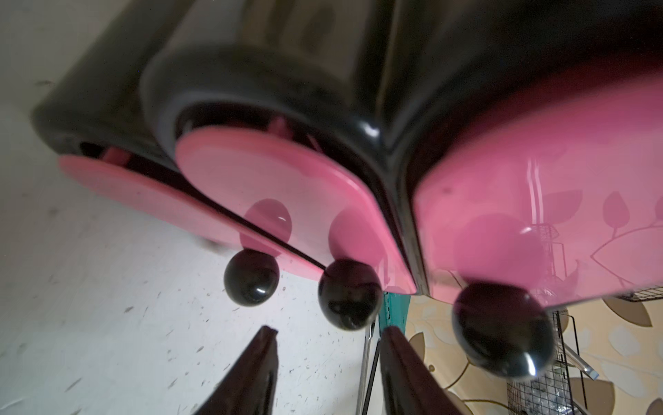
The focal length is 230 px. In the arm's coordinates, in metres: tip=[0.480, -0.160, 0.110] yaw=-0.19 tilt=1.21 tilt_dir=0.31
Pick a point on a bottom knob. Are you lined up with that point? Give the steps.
Bottom knob: pixel (242, 286)
Going straight down, the gripper lands at: (330, 337)
Offset right in the image ≈ 0.006 m (as if seen from straight overhead; perspective puts the point's pixel left of the landing spot)
Offset up in the image ≈ 0.011 m
Image right, in the arm's axes = (cos(yaw), sin(yaw)) = (cos(-0.19), sin(-0.19)) = (0.982, -0.189)
Image up, in the arm's axes = (-sin(yaw), cos(yaw)) = (0.189, 0.982)
Move = offset right × image right + offset up × image up = 0.006 × (0.982, -0.189) + 0.011 × (0.189, 0.982) = (0.008, 0.010) m
Goal = tip + move = (0.480, -0.160) + (0.008, 0.010) = (0.488, -0.150) m
Distance to move = √(0.008² + 0.010²) = 0.013 m
Lined up (within 0.02 m)? 0.013 < 0.02, so yes
